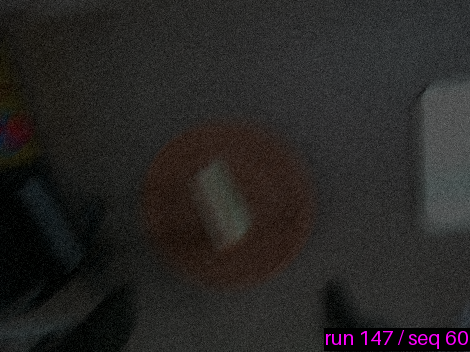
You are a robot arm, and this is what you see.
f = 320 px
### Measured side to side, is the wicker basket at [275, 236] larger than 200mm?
yep

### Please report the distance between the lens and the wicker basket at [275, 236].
About 600mm from the camera.

